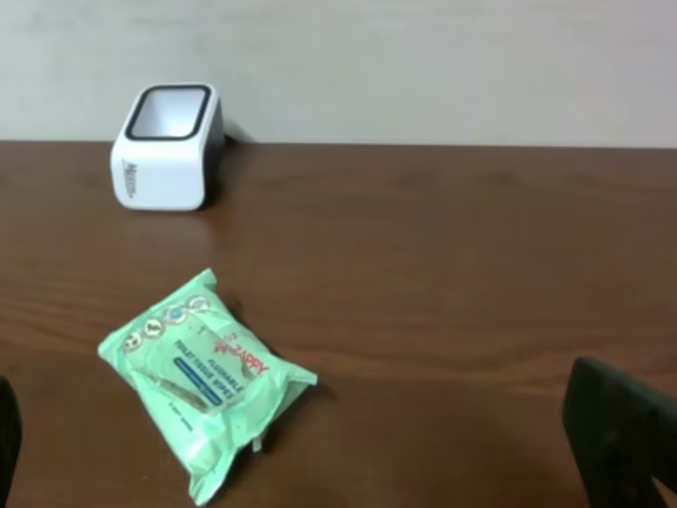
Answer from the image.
<question>If this photo were flipped top-to-bottom, on which side would the white box scanner appear, right or left?</question>
<answer>left</answer>
<question>Is the white box scanner in the direction the gripper goes when it moves right in the camera image?</question>
<answer>no</answer>
<question>Suppose the green packet located at (215, 387) and the white box scanner traded spots. Would the green packet located at (215, 387) then be farther from the camera than the white box scanner?</question>
<answer>yes</answer>
<question>Which statement about distance from the camera is true: the white box scanner is nearer or the green packet located at (215, 387) is nearer?</question>
<answer>the green packet is nearer</answer>
